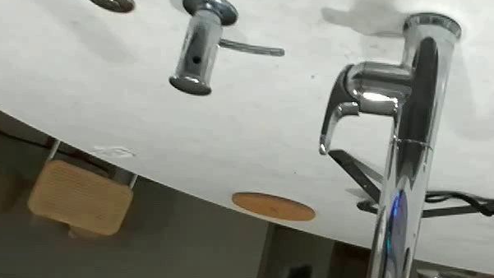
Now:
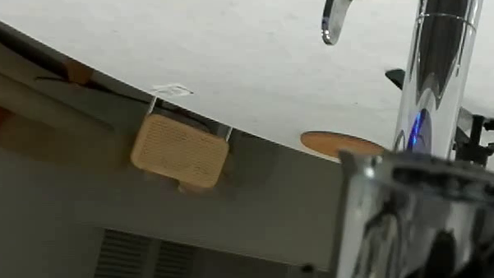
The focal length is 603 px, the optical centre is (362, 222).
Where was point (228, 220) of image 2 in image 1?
[122, 267]
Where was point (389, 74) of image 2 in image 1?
[331, 153]
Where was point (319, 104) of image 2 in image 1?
[260, 172]
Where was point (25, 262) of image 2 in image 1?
out of view
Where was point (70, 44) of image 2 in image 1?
[21, 109]
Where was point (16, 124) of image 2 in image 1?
out of view
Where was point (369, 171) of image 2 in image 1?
out of view
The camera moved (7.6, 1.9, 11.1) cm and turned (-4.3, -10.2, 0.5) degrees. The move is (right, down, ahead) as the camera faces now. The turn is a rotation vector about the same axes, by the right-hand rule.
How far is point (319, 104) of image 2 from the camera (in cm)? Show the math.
Match in image 1: (260, 172)
Lens distortion: small
Without the rotation = (260, 172) rotated by (4.3, 10.2, -0.5) degrees = (367, 127)
Shift in x = 367 − 319 = 48 px
Pixels from centre = 367 − 362 = 5 px
Depth = (focal length × move right − pixels from centre × move ahead) / shift = (603 × 7.6 − 5 × 11.1) / 48 = (4582.8 − 55.5) / 48 = 4527.3 / 48 = 94.3 cm
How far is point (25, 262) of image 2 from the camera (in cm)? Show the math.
Match in image 1: out of view, so can't triangulate
Depth by eye ≈ 507.9 cm
